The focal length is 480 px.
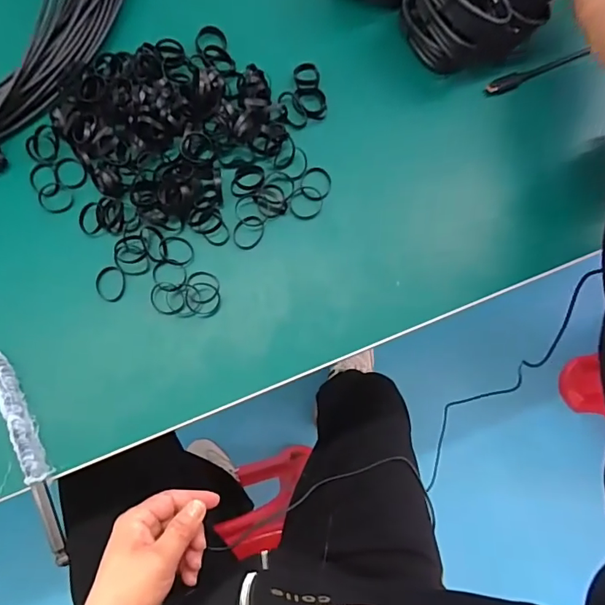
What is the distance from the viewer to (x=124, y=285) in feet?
1.254

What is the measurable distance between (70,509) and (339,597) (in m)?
0.373

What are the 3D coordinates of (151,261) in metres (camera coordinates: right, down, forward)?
(-0.125, -0.031, 0.385)

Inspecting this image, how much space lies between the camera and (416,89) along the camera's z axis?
44.5 centimetres

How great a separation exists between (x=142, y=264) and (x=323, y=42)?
0.248 meters

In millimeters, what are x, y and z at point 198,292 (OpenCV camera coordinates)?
(-87, -6, 386)

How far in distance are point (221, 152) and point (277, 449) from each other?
0.726 meters

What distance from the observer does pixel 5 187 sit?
41.1 cm

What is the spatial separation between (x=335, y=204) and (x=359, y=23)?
16.5cm

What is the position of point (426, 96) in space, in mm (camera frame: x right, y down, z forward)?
(100, -169, 445)

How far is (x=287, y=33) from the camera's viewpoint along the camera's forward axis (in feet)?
1.481

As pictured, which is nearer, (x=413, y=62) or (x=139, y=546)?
(x=139, y=546)

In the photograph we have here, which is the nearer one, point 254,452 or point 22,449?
point 22,449

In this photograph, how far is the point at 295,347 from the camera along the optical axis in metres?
0.379

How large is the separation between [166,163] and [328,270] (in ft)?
0.525

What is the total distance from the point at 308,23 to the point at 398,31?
7.7 centimetres

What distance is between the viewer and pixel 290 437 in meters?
1.009

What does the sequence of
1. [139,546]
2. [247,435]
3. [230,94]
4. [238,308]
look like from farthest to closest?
[247,435]
[230,94]
[238,308]
[139,546]

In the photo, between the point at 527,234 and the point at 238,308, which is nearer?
the point at 238,308

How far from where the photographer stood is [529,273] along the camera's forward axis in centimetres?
41.8

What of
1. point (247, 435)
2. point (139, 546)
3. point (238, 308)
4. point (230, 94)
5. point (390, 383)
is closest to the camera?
point (139, 546)

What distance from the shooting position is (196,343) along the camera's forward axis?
376 millimetres

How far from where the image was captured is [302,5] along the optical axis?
45.9cm
